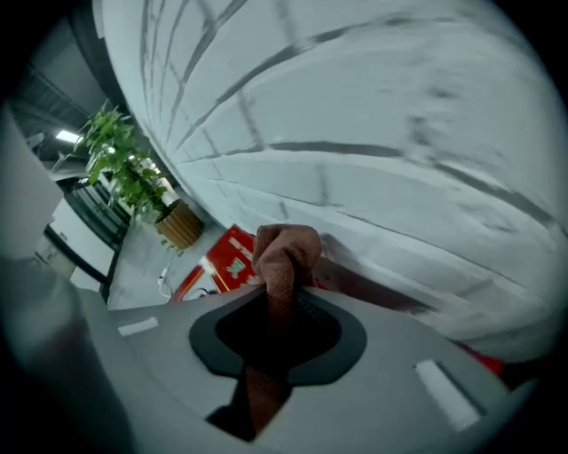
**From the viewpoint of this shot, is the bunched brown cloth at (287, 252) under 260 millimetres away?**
yep

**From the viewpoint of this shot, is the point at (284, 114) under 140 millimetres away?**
yep

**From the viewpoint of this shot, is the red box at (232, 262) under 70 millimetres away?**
nope

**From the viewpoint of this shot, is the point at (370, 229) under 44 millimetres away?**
nope

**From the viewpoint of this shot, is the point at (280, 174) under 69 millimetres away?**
nope

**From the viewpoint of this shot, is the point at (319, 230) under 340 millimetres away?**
yep

